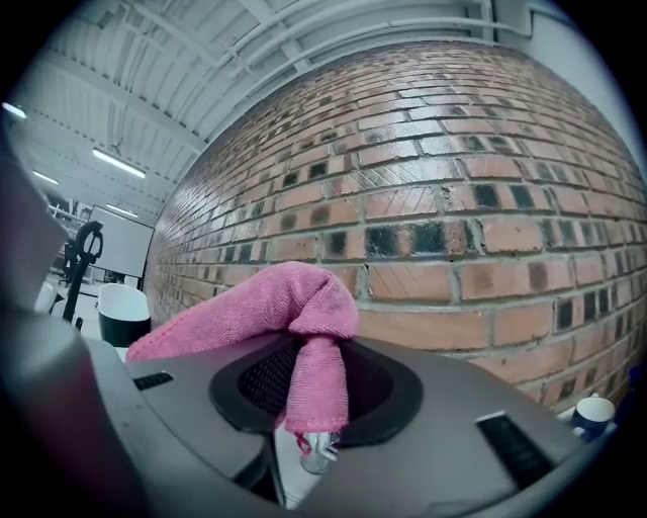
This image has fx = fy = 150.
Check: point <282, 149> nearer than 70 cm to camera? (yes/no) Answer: Yes
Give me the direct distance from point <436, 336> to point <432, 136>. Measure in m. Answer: 0.349 m
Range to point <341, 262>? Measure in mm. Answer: 242 mm
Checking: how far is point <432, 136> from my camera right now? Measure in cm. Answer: 21.0 cm
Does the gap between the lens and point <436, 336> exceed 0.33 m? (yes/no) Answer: No
